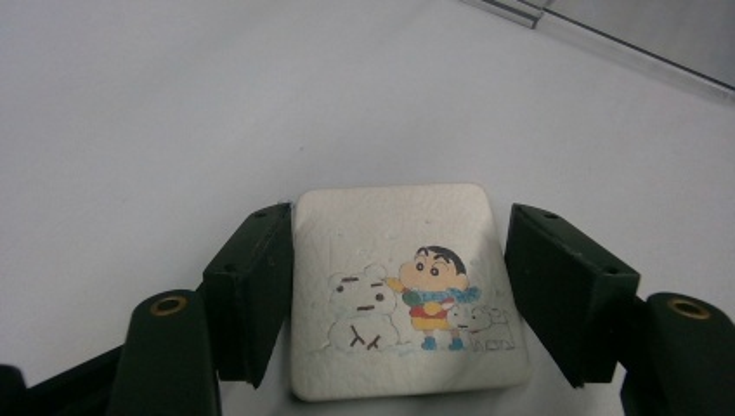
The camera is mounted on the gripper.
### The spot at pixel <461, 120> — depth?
About 14.0cm.

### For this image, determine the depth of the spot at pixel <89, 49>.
Estimated at 16.3cm.

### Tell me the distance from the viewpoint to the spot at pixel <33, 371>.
The camera is 9.9cm from the spot at pixel <33, 371>.

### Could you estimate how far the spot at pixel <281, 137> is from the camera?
I'd say 13.7cm.

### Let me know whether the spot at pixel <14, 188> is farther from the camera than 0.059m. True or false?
true

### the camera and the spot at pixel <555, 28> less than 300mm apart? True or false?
true

